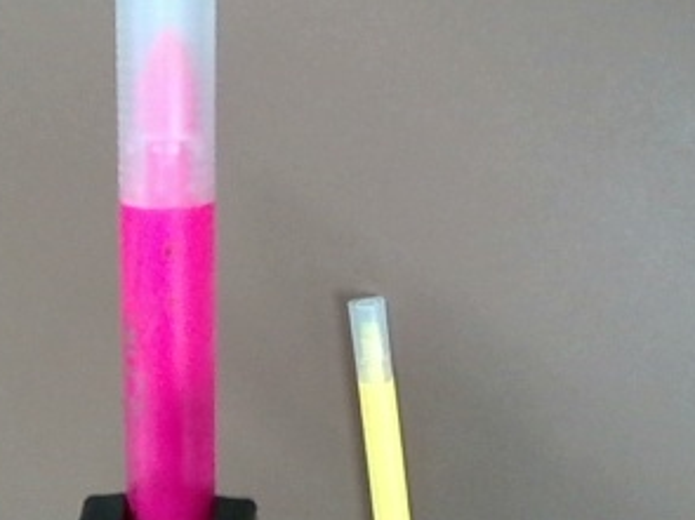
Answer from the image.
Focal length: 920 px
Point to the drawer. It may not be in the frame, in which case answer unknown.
unknown

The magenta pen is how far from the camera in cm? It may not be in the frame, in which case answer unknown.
Approx. 14.1 cm

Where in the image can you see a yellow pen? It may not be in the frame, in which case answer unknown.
(380, 445)

